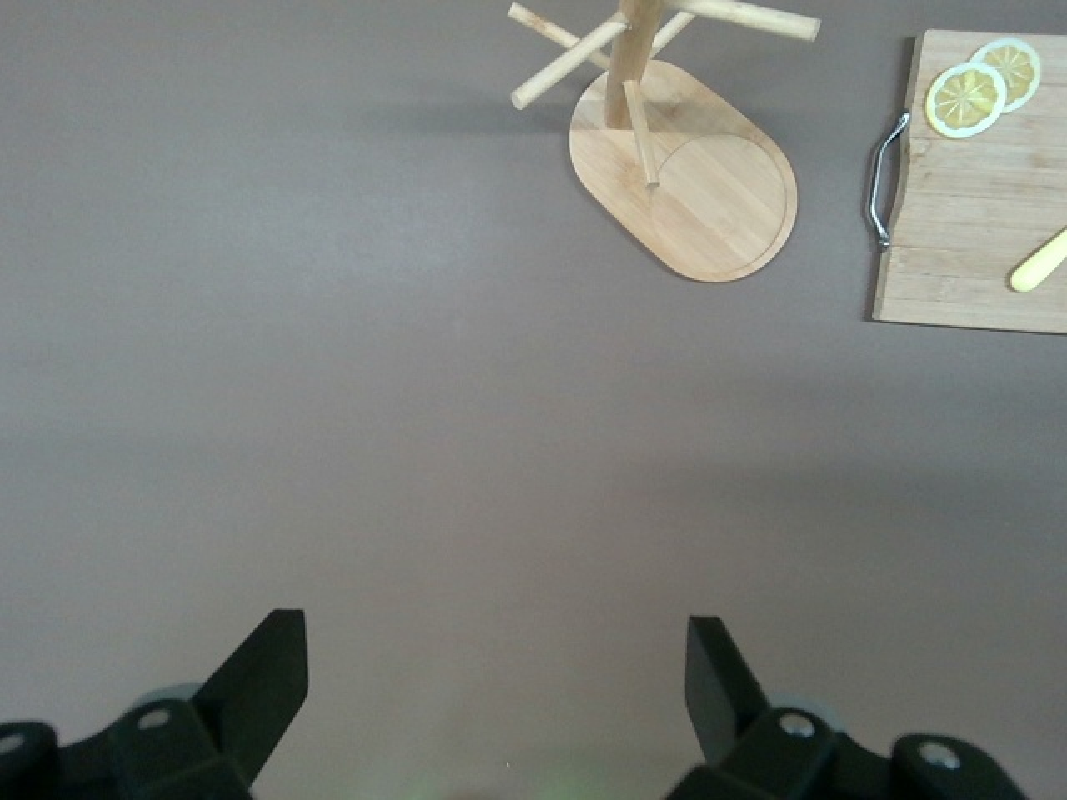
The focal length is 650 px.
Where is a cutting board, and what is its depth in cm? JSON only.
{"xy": [979, 200], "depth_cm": 54.4}
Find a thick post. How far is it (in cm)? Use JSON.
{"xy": [631, 49], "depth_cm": 38.6}
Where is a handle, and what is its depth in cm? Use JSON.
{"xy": [906, 117], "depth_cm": 53.9}
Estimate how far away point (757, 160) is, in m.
0.555
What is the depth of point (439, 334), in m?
0.606
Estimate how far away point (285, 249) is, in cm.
60.0
